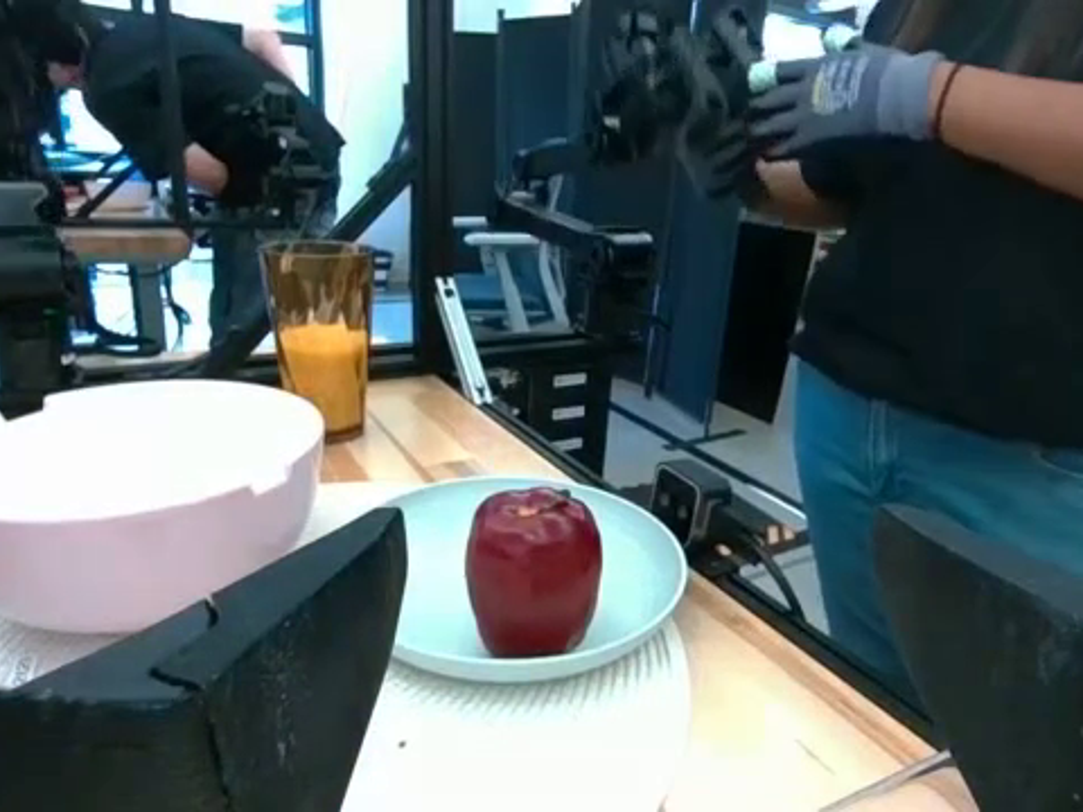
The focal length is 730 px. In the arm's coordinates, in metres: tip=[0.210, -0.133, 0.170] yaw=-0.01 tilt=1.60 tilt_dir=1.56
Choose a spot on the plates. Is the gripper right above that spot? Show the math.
Plates: pixel (623, 592)
Going straight down, the gripper lands: below the image
Error right in the image ≈ 0.030 m
Error up in the image ≈ 0.267 m
Image right, in the arm's axes = (cos(yaw), sin(yaw)) = (cos(-0.01), sin(-0.01)) = (1.000, -0.010)
Image up, in the arm's axes = (-sin(yaw), cos(yaw)) = (0.010, 1.000)
Move = error right × image right + error up × image up = 0.030 × (1.000, -0.010) + 0.267 × (0.010, 1.000) = (0.033, 0.267) m
Target = tip + move = (0.210, -0.133) + (0.033, 0.267) = (0.243, 0.134) m
Length of the move = √(0.033² + 0.267²) = 0.269 m
Lined up (within 0.02 m)? 0.269 ≥ 0.02, so no
